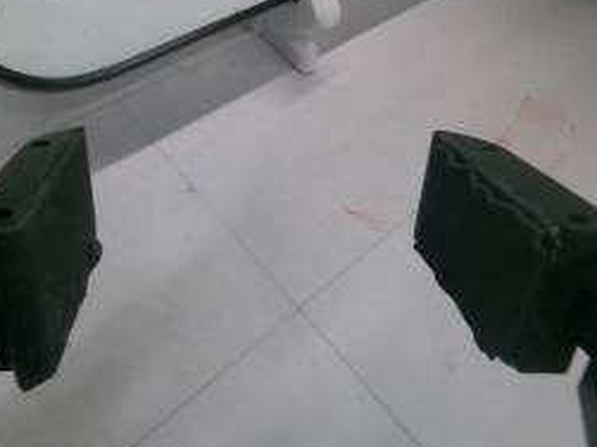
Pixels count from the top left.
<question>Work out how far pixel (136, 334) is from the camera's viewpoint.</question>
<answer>13.2 cm</answer>
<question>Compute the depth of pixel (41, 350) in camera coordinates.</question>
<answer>7.6 cm</answer>
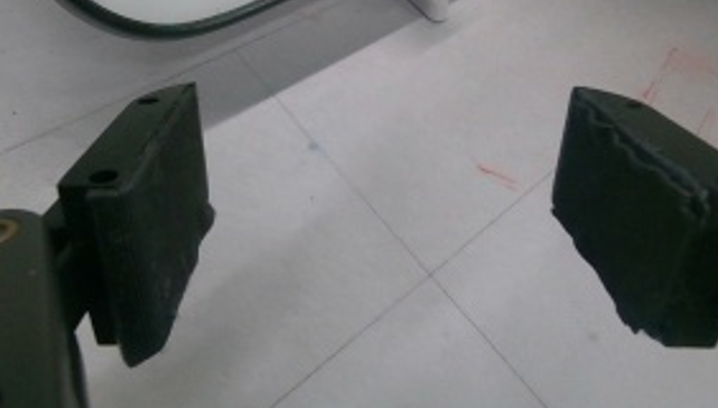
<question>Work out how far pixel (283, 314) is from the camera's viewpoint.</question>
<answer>13.7 cm</answer>
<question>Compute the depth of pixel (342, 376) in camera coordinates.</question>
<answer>13.3 cm</answer>
